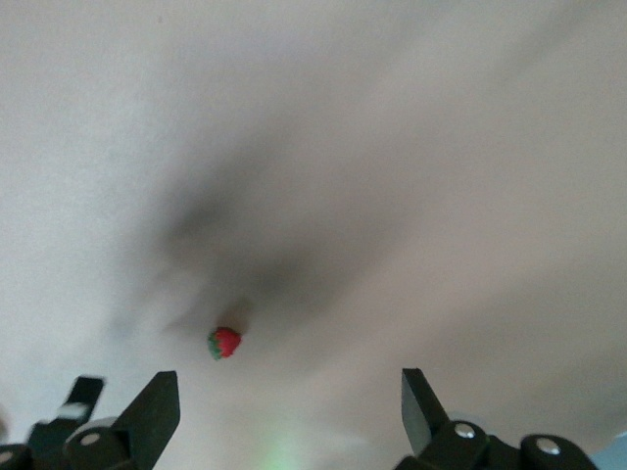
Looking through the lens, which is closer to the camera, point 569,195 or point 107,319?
point 569,195

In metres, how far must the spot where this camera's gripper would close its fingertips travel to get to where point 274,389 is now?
0.36

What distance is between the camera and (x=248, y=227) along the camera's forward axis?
34.5cm

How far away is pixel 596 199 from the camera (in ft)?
1.11

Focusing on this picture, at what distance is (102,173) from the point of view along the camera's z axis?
1.016 ft

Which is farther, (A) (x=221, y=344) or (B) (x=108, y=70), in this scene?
(A) (x=221, y=344)

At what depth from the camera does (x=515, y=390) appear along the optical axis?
50.2 centimetres

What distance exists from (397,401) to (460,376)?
0.09 metres

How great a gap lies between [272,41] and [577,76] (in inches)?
8.77

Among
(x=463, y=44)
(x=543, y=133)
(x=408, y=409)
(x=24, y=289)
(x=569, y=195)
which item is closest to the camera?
(x=408, y=409)

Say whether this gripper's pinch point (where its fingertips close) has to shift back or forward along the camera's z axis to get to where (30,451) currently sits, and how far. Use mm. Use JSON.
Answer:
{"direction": "back", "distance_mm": 62}

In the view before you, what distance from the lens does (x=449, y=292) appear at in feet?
1.31

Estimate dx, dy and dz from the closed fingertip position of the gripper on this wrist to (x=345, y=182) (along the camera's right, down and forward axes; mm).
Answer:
(36, -105, 158)

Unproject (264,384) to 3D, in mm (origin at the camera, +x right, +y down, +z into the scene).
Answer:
(-66, 189, 483)

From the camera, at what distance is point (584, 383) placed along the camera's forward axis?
498 millimetres

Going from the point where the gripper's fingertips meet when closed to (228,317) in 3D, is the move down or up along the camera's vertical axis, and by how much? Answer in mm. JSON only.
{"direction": "down", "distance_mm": 29}

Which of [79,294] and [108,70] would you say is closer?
[108,70]

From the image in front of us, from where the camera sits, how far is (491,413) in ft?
1.75

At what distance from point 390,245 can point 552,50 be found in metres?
0.20

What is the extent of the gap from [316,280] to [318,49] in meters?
0.21

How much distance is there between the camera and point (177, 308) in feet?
1.32

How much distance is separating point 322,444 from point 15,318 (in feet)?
1.43

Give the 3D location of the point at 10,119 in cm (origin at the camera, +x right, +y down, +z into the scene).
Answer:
(-22.9, -8.7, 28.1)

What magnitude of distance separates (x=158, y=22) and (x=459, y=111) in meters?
0.22

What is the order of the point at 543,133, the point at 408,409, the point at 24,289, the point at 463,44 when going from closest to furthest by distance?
the point at 408,409, the point at 463,44, the point at 543,133, the point at 24,289

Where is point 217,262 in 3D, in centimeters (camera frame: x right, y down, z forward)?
(-9.6, 2.6, 36.9)

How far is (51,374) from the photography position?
45.9 cm
